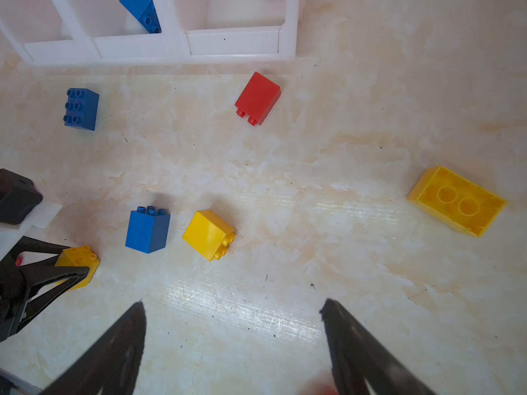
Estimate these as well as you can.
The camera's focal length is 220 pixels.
The blue square brick at (146, 10) stays put; if you carried the small red lego at (261, 93) there, would you move it right or left across the image?
1: left
2: right
Answer: 1: left
Looking at the picture, is the blue square brick at (146, 10) down or up from the small red lego at (261, 93)? Just say which.
1: down
2: up
Answer: 2: up
Which lateral direction should the yellow brick at (447, 196) be displaced in so that it is horizontally centred in the frame, the camera remaining stationary?
1: left
2: right
Answer: 1: left
Is the small red lego at (261, 93) wider than 6 centimeters across?
1: Yes
2: No
Answer: 2: No
Which direction in the image, down or up, should the yellow brick at (447, 196) be moved toward the small red lego at (261, 93)?
1: up
2: down
Answer: 1: up
